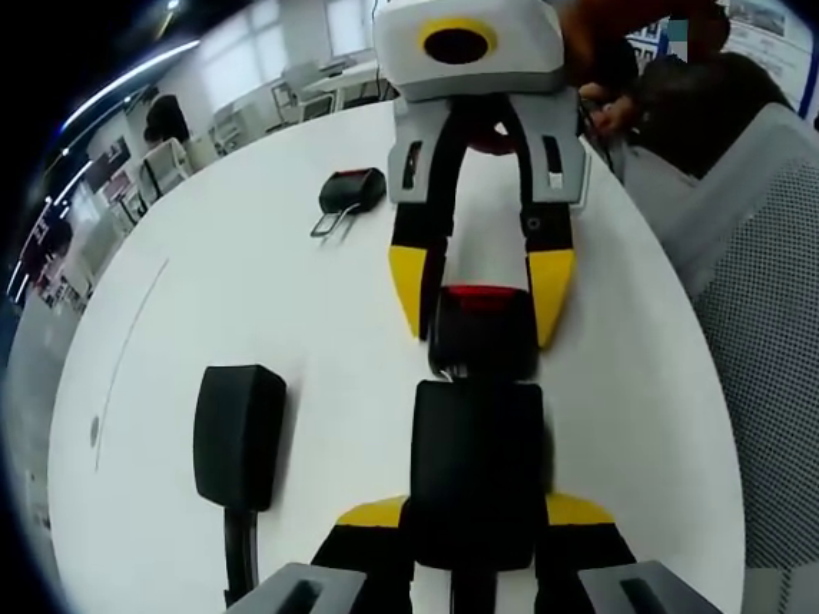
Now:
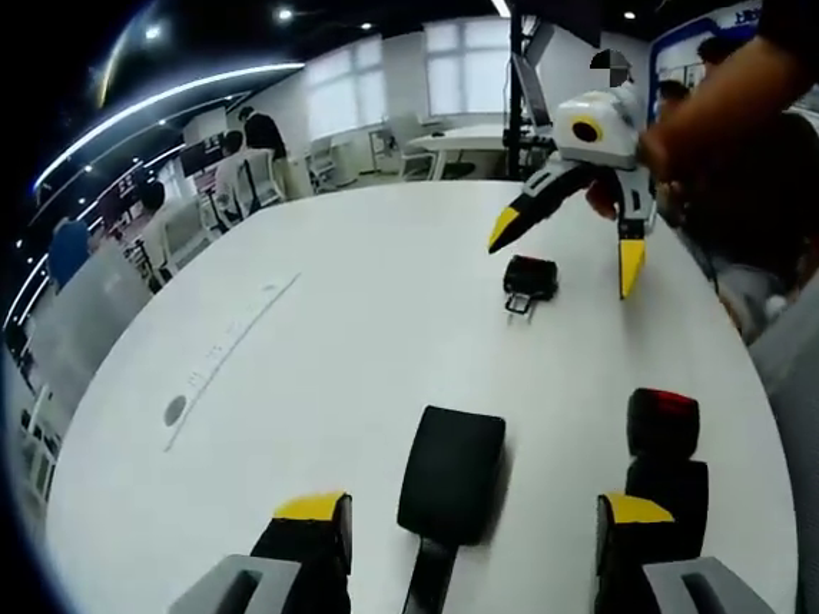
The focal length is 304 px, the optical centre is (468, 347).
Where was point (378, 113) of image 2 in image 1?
[279, 68]
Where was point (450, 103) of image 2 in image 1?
[353, 42]
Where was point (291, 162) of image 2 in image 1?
[194, 140]
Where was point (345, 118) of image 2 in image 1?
[246, 80]
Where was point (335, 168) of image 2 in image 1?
[240, 132]
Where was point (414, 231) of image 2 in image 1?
[265, 179]
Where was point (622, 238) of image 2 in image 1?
moved
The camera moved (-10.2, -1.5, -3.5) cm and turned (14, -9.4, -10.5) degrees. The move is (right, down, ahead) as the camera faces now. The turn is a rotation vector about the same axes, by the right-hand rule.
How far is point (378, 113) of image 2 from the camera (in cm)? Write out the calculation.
Match in image 1: (279, 68)
Lens distortion: too large to triangulate
Depth by eye ≈ 304.7 cm
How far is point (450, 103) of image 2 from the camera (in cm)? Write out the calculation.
Match in image 1: (353, 42)
Lens distortion: too large to triangulate
Depth by eye ≈ 289.7 cm
